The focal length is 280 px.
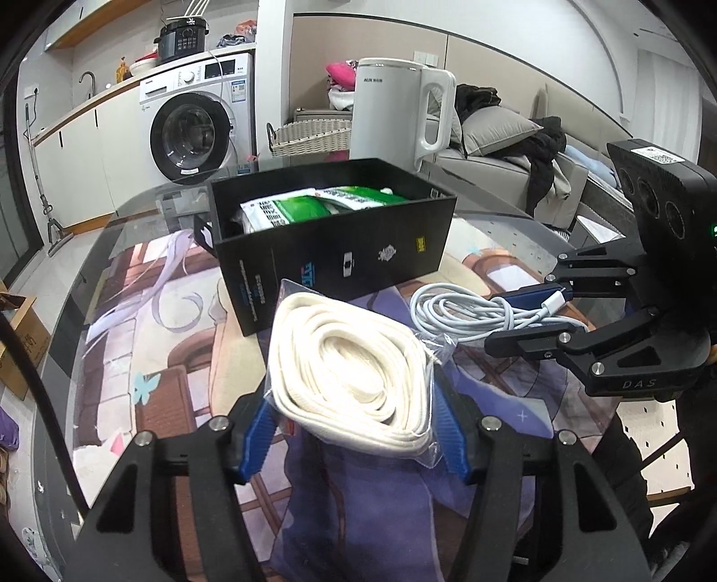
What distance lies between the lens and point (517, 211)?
0.41m

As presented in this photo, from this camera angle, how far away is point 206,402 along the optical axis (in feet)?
0.45

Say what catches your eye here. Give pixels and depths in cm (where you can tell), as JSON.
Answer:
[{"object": "black box", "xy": [341, 255], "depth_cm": 17.6}, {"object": "cable", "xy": [461, 314]}, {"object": "printed purple mat", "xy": [179, 314], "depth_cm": 18.7}, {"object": "white electric kettle", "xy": [394, 111], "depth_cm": 39.5}]

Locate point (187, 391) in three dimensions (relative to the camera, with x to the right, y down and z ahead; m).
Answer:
(-0.105, 0.058, 0.140)

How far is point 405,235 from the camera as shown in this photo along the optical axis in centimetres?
19.4

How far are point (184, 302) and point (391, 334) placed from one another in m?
0.17

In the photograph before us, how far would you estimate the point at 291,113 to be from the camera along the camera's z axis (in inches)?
55.52

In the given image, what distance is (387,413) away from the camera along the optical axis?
104 mm

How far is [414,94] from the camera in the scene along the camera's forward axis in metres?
0.37

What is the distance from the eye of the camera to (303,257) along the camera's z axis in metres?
0.16

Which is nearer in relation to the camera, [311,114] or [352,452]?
[352,452]

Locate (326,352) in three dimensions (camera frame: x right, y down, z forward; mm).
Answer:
(-13, 24, 117)

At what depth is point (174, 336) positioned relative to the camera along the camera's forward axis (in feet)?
0.56

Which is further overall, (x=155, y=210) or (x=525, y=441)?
(x=155, y=210)

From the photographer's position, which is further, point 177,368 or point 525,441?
point 177,368

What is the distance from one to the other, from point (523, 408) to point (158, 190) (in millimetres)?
668

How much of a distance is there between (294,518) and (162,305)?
0.19 meters

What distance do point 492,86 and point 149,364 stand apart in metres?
2.37
